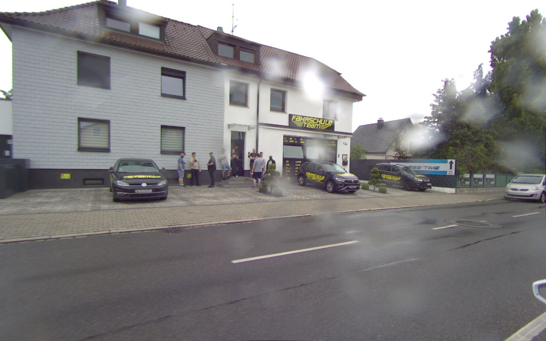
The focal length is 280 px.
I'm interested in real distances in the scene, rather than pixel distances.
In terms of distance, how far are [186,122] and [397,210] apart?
1110 cm

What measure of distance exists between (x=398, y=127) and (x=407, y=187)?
74.6 feet

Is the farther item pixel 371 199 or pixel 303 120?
pixel 303 120

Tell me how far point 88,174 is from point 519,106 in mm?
34005

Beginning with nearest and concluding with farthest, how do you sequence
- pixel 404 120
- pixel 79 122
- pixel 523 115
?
pixel 79 122 < pixel 523 115 < pixel 404 120

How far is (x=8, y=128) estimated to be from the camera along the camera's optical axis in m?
11.6

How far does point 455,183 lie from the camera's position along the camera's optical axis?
19.1 metres

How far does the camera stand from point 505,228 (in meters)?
7.69

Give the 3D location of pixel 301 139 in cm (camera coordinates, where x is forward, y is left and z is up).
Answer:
(1903, -178, 216)

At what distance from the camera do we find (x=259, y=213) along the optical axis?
8898 mm

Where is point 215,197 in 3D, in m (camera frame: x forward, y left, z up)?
(11.15, 2.39, -0.96)

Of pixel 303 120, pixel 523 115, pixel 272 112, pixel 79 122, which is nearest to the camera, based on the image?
pixel 79 122

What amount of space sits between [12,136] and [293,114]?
46.2 feet

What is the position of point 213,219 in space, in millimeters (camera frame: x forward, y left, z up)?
(7820, 1716, -1259)

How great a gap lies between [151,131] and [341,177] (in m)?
9.95

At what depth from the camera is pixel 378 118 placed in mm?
42164

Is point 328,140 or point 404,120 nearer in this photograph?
point 328,140

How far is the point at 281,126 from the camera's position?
18.2 metres

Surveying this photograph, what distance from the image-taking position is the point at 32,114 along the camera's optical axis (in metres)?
11.7

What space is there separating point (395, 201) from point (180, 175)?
10405mm

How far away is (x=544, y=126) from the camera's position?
24494 millimetres

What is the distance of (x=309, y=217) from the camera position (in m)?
8.73

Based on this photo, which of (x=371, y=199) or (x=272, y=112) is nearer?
(x=371, y=199)
